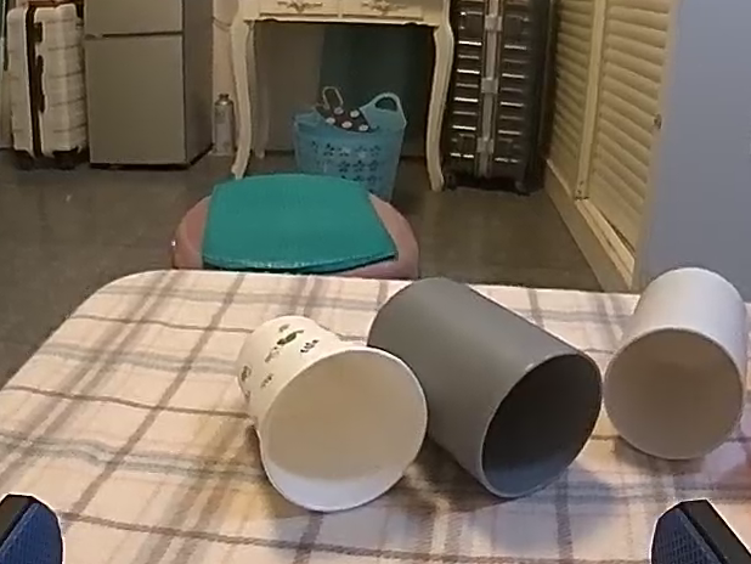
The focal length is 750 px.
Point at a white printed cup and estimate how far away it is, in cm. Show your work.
Pixel: (334, 412)
Edges: (253, 431), (419, 381)
Apparent size = √((419 − 253)² + (431 − 381)²) = 173 px
Real size ≈ 6.9 cm
Distance from the camera = focal length × real size ÷ apparent size = 750 × 6.9 ÷ 173 = 29.9 cm
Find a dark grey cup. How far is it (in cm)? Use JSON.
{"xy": [492, 400], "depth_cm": 28.7}
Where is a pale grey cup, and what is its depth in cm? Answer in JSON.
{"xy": [681, 364], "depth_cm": 32.0}
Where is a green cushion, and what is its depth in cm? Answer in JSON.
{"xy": [298, 224], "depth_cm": 77.2}
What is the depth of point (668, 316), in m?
0.328
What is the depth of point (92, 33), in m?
2.537
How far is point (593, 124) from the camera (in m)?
2.060
